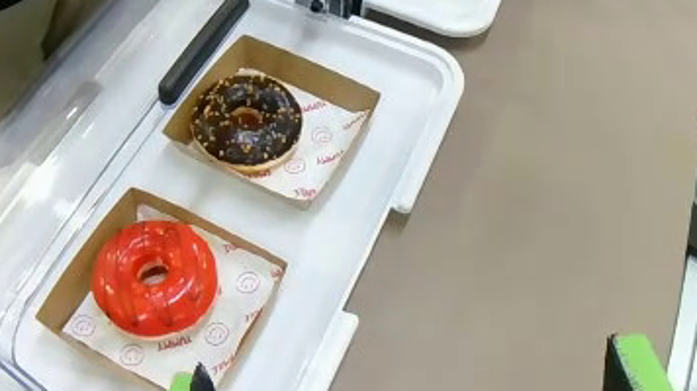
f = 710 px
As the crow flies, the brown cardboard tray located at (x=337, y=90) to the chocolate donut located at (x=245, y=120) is nine centimetres.
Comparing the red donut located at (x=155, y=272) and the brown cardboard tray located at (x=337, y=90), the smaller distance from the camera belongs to the red donut.
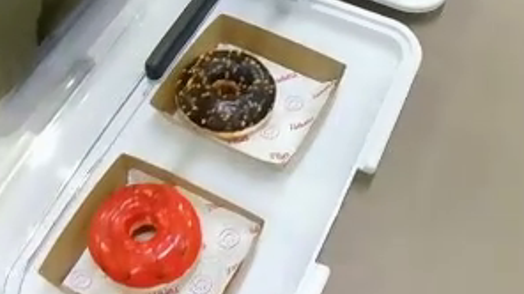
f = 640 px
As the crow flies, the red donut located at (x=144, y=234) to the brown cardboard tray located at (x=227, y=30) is twenty-three centimetres.
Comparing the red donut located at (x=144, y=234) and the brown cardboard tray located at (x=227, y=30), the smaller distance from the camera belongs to the red donut.
